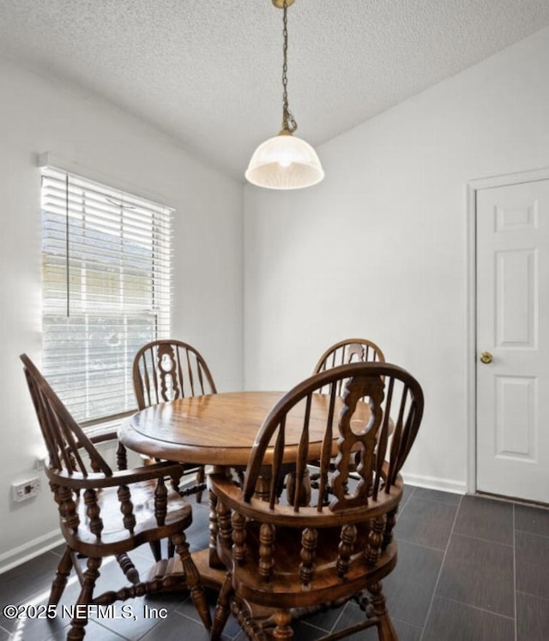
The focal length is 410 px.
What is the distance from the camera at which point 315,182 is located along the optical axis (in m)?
2.02

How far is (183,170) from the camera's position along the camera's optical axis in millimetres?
3014

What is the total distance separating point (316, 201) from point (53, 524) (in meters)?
2.74

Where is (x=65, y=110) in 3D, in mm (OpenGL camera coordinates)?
(-1113, 1118, -2197)

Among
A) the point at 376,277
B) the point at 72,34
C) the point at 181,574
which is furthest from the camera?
the point at 376,277

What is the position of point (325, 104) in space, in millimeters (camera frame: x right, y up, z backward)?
(351, 1485, -2838)

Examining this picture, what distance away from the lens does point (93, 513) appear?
1269mm

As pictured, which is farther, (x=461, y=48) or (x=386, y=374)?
(x=461, y=48)

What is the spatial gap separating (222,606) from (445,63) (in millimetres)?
3155

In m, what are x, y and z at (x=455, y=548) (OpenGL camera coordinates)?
(0.90, -1.13, -2.04)

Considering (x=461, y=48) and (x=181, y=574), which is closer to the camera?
(x=181, y=574)

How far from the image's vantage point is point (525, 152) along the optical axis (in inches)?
101

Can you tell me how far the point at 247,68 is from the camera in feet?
7.80

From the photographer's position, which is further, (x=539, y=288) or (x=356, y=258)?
(x=356, y=258)

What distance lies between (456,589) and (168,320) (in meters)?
2.20

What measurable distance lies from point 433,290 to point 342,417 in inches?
82.5

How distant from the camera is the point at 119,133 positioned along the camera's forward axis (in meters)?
2.51

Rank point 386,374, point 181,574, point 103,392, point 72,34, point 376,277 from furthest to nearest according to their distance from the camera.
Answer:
point 376,277 > point 103,392 > point 72,34 > point 181,574 > point 386,374

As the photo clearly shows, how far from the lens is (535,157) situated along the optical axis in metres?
2.53

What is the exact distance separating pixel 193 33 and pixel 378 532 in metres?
2.33

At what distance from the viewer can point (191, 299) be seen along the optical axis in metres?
3.08

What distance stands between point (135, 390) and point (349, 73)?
2285 millimetres

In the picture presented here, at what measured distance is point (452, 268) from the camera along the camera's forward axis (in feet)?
9.08
